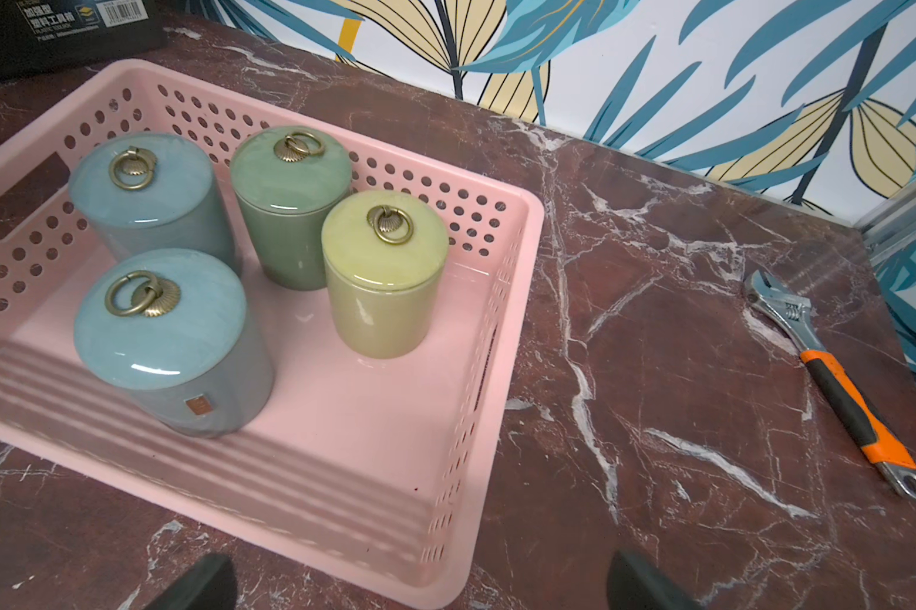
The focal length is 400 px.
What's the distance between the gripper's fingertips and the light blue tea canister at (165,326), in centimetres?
Around 16.9 cm

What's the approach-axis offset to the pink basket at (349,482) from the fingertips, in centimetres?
Around 13.3 cm

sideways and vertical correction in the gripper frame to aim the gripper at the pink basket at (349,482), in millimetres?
48 mm to the left, 103 mm down

